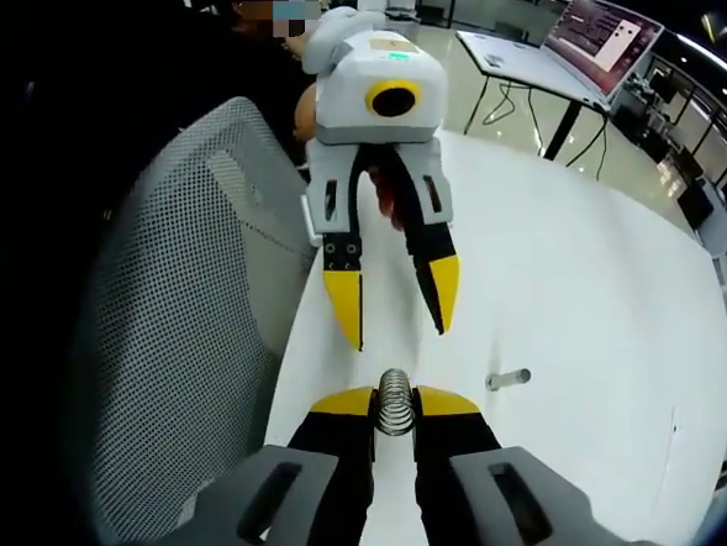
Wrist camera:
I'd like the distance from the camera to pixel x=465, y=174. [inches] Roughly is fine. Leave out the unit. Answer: 13
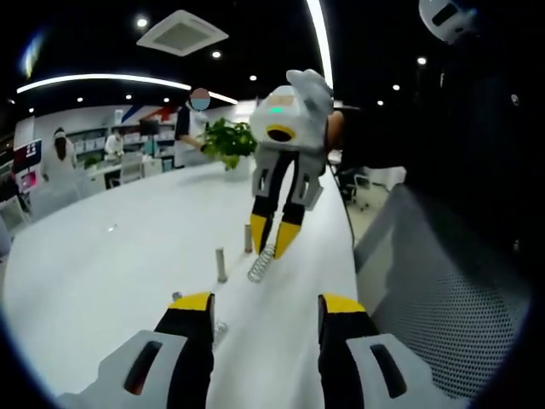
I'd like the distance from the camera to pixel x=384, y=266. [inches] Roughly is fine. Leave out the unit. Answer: 9
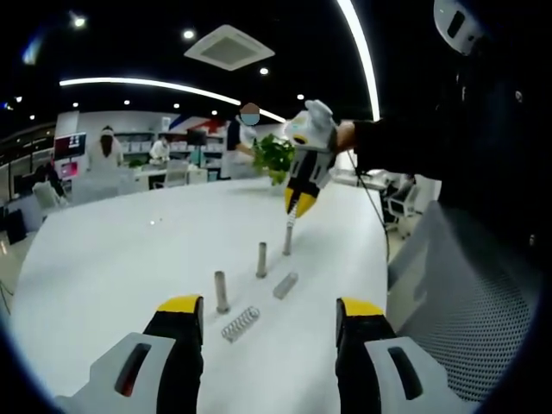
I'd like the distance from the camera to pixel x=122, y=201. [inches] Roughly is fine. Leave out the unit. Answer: 25
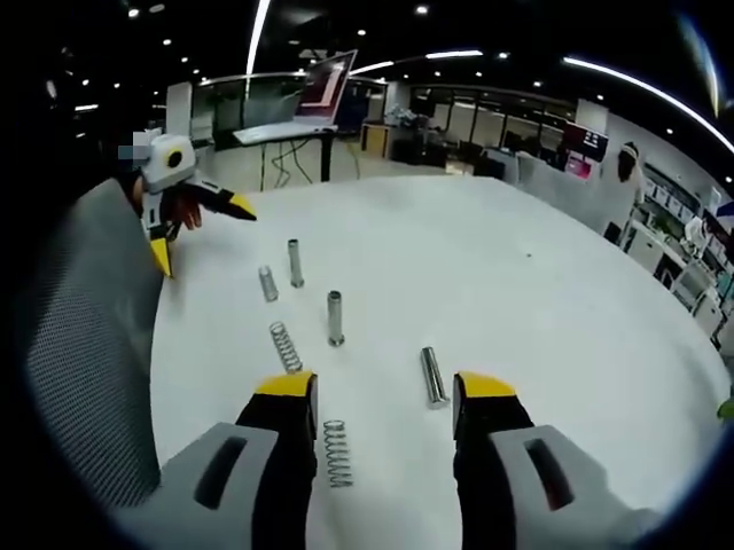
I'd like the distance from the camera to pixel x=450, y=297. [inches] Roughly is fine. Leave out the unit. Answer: 11
